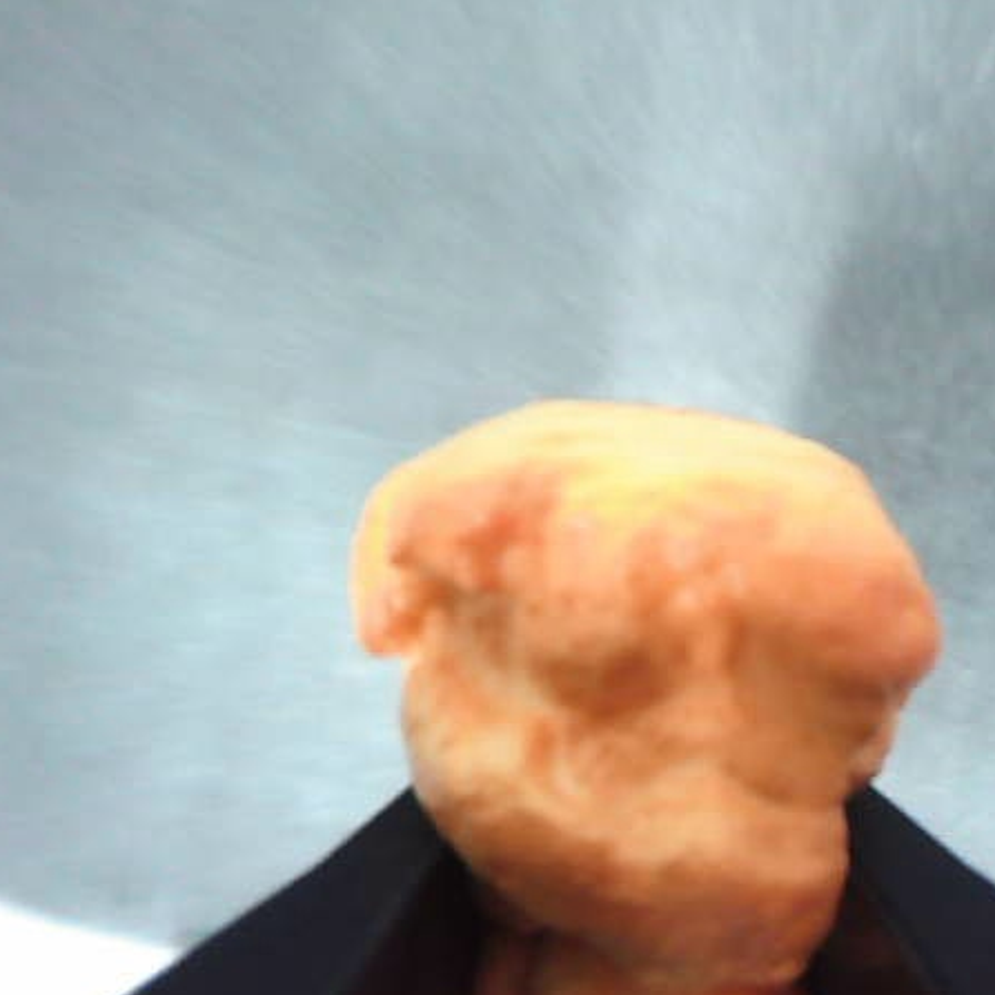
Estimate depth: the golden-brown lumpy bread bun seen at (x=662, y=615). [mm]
74
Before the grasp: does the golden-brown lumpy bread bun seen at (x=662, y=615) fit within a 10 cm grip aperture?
yes
